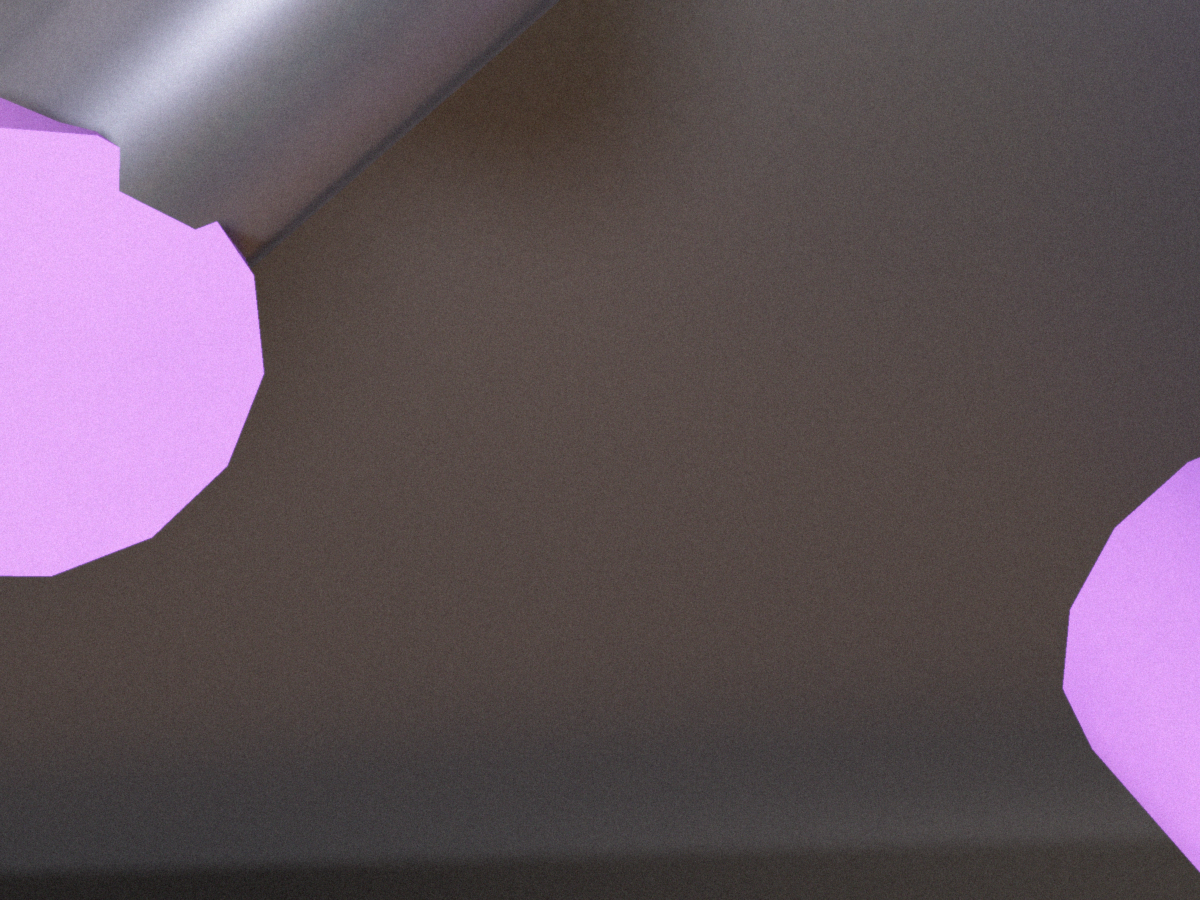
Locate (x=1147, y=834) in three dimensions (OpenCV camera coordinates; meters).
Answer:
(0.137, 0.096, 0.574)

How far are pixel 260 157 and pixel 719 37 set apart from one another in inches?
7.37

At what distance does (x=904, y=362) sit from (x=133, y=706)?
0.796ft

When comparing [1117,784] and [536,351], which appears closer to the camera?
[536,351]

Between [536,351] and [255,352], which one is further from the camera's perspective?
[536,351]

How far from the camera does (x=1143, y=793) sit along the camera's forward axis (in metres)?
0.36

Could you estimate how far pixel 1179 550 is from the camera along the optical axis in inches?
13.62

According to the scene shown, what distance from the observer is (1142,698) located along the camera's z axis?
344 millimetres

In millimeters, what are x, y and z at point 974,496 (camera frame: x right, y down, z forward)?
(86, 11, 524)

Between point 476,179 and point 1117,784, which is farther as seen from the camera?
point 1117,784

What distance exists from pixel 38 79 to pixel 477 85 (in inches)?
7.66

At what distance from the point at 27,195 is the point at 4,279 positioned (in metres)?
0.01

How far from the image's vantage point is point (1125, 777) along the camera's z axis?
0.36 m

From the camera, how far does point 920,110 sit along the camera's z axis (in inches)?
18.52

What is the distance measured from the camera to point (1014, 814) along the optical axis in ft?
1.90

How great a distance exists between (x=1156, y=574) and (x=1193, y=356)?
0.16 metres

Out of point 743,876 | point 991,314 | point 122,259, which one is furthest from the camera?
point 743,876

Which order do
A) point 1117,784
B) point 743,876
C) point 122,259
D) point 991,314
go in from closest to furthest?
point 122,259, point 991,314, point 1117,784, point 743,876

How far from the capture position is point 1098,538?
52.4cm

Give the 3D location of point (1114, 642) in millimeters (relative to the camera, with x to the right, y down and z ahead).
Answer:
(79, 29, 351)

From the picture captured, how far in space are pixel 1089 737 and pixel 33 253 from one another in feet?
0.61

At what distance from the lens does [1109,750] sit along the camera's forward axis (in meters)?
0.36

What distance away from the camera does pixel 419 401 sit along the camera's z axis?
54.1 cm
